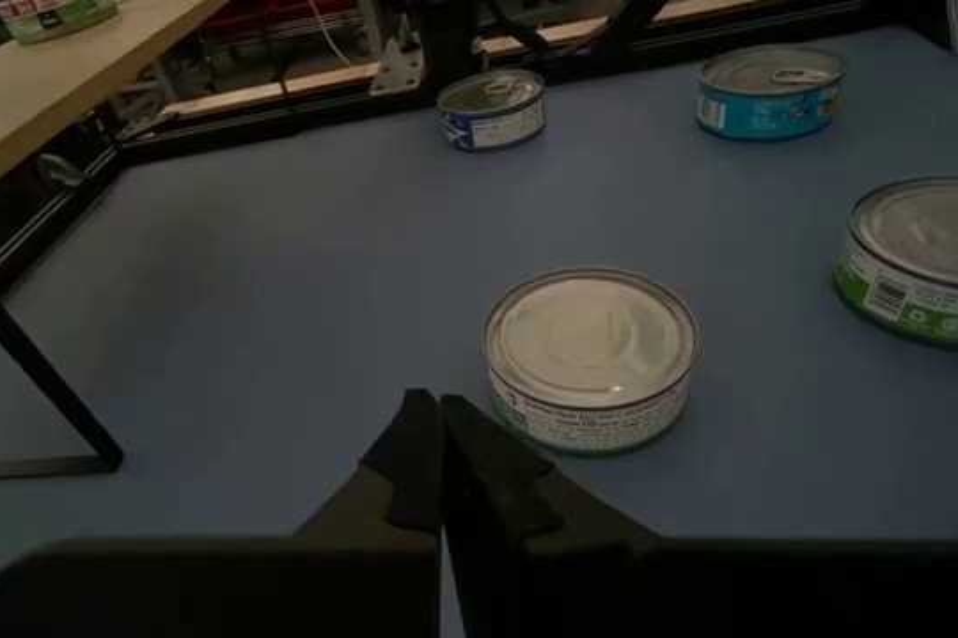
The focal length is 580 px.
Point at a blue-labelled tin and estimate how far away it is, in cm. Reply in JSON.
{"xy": [769, 85], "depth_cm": 36.8}
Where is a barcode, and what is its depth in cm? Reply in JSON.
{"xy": [714, 108], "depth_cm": 38.8}
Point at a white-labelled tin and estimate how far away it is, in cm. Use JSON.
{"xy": [591, 334], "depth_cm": 23.7}
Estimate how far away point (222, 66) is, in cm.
354.2
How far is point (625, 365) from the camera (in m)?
0.223
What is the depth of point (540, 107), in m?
0.453
